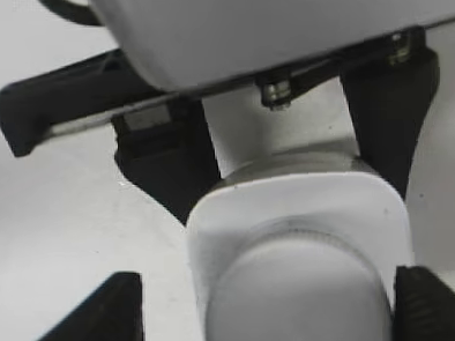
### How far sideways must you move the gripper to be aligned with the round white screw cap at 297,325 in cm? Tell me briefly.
Something like 0.6 centimeters right.

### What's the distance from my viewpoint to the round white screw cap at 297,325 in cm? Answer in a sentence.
The camera is 11.9 centimeters from the round white screw cap at 297,325.

